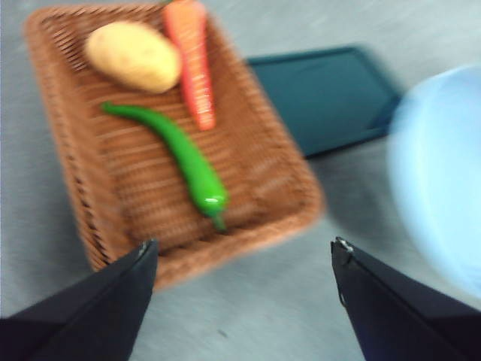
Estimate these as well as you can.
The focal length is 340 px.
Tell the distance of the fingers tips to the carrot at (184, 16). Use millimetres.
Roughly 328 mm.
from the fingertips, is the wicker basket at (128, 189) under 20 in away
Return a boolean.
True
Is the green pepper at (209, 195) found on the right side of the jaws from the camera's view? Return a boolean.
False
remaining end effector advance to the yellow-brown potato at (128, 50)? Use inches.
10.0 in forward.
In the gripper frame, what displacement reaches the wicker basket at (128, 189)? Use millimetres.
The gripper should go 112 mm to the left, 50 mm down and 186 mm forward.
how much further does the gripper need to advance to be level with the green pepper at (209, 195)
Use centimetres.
The green pepper at (209, 195): 16.8 cm.
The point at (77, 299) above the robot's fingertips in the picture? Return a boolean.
False.
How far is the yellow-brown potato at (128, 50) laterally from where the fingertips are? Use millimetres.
That's 119 mm to the left.
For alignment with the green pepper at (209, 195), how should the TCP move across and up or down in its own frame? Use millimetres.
To line the gripper up with the green pepper at (209, 195) in its own frame, it should move 33 mm to the left and 48 mm down.
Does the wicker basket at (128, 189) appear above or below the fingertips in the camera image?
In the camera image, the wicker basket at (128, 189) is above the fingertips.
